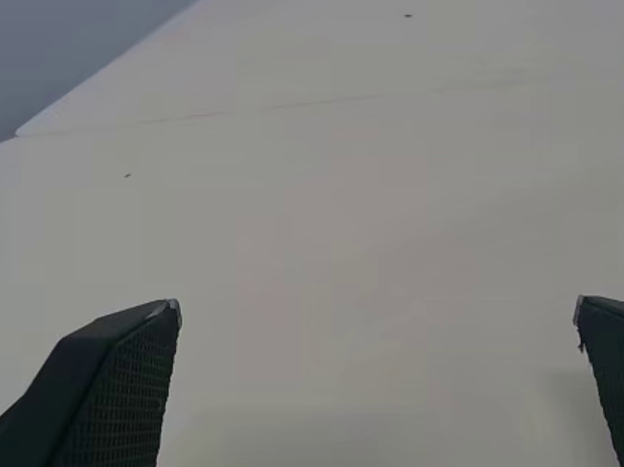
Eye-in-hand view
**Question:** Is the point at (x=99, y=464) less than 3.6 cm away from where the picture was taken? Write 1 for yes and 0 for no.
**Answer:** 0

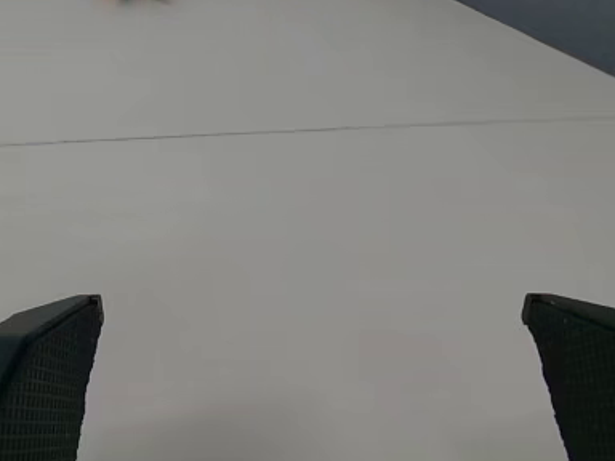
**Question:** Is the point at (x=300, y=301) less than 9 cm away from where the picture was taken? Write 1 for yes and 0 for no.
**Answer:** 0

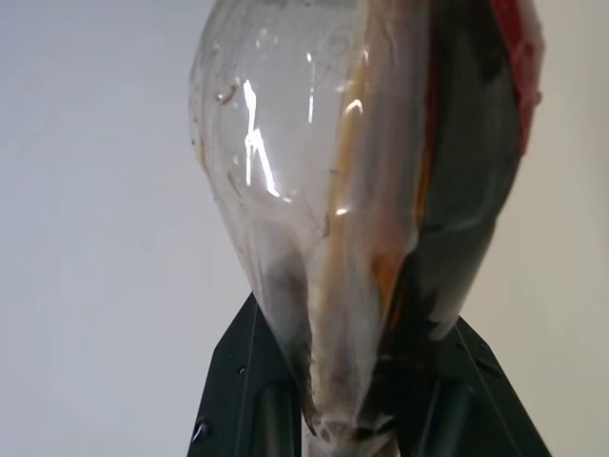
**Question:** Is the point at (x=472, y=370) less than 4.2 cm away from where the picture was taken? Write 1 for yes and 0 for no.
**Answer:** 0

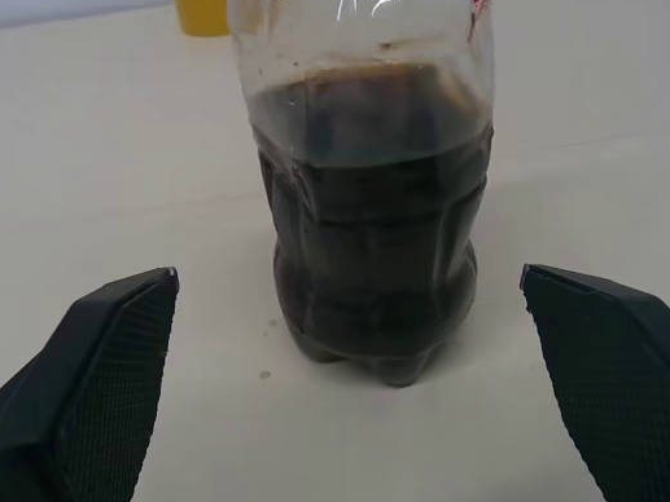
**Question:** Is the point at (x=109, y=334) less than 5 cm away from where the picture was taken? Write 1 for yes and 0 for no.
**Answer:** 0

